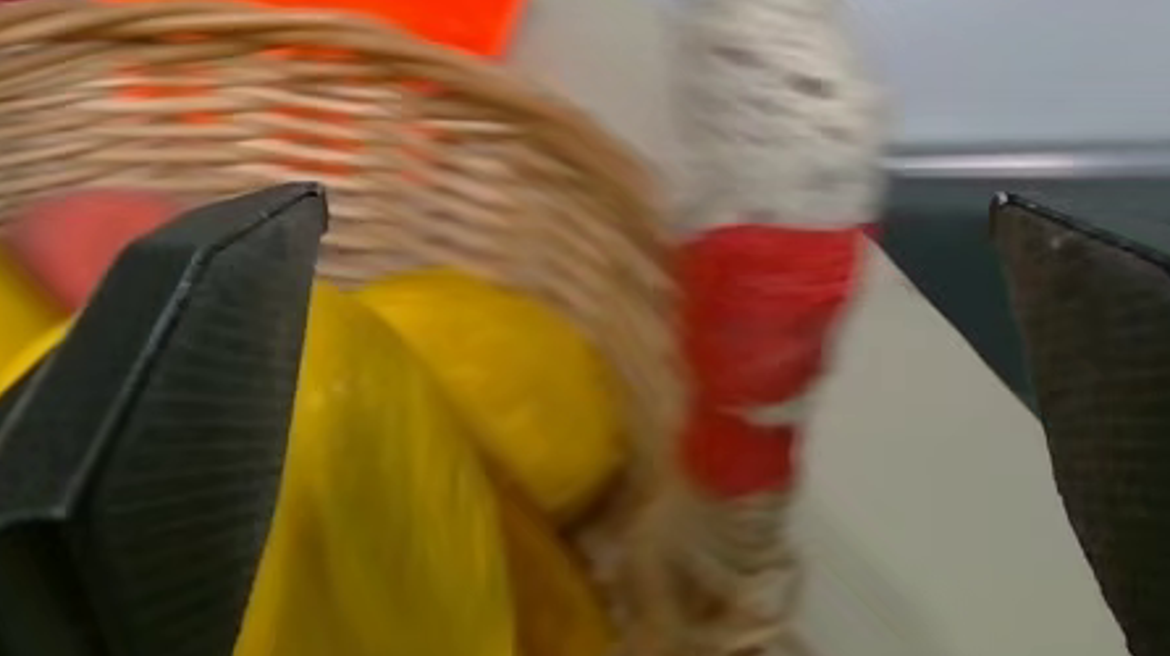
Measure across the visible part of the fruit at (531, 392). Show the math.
True span ≈ 5.4 cm
Endpoints: (435, 271), (605, 484)
Span in pixels = √((605 − 435)² + (484 − 271)²) = 273 px
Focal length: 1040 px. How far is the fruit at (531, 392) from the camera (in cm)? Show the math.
Depth = focal length × true span / span in pixels = 1040 × 5.4 / 273 = 20.6 cm
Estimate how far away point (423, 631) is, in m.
0.132
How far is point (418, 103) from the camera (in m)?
0.241
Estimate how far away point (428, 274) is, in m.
0.215
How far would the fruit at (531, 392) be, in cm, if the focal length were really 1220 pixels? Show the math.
Depth = focal length × true span / span in pixels = 1220 × 5.4 / 273 = 24.1 cm
